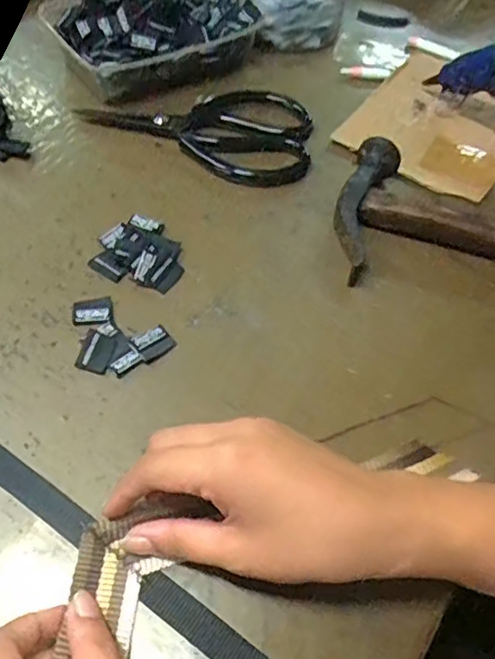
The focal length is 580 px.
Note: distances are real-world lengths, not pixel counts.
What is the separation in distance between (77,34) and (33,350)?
30.0 cm

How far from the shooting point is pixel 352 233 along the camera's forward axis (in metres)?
0.406

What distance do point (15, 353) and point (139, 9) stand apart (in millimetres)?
337

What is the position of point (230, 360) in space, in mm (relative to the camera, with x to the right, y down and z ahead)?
(-11, 19, 352)

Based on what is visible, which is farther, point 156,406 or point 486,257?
point 486,257

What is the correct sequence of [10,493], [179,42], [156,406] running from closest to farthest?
1. [10,493]
2. [156,406]
3. [179,42]

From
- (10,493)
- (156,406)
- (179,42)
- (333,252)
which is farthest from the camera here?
(179,42)

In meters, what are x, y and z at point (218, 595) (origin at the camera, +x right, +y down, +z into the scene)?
(-0.014, 0.127, 0.271)

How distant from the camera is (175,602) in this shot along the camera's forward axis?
26.7 centimetres

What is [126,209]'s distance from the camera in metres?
0.430

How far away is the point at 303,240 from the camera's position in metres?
0.420

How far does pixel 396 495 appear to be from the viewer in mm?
250

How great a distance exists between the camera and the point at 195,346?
0.356m

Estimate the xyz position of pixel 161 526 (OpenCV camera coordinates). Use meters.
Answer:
(-0.041, 0.094, 0.270)

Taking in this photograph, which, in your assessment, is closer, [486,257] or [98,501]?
[98,501]

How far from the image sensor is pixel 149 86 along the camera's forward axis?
1.582ft

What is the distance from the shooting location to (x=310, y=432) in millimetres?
327

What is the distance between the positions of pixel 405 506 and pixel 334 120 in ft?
1.218

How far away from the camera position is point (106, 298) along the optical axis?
1.211 ft

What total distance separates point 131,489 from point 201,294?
15.7cm

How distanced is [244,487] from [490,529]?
109mm

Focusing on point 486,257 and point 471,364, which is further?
point 486,257

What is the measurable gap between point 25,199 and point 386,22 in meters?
0.415
